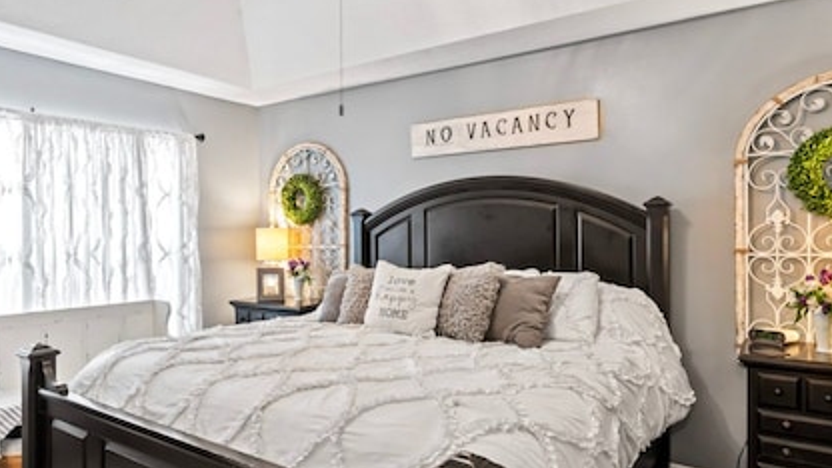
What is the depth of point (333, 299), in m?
3.630
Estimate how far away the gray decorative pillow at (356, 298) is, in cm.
348.0
